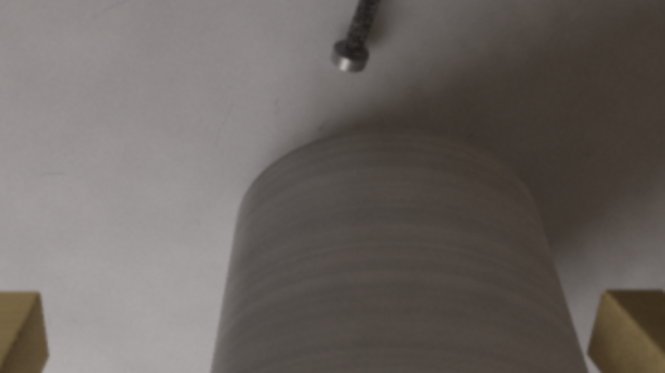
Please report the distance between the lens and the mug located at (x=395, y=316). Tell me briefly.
Approximately 4.4 in.
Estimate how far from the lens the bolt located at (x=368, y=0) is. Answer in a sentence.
The bolt located at (x=368, y=0) sits about 4.6 in away.
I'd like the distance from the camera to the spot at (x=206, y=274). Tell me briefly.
Roughly 7.4 in from the viewpoint.
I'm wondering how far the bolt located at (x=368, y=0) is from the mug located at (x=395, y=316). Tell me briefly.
Close to 2.3 in.
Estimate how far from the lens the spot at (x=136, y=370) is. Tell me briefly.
9.1 in, roughly.
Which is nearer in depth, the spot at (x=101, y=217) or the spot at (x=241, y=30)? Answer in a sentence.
It's the spot at (x=241, y=30).
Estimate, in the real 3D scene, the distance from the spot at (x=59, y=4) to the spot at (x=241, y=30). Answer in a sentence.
It's about 1.5 in.
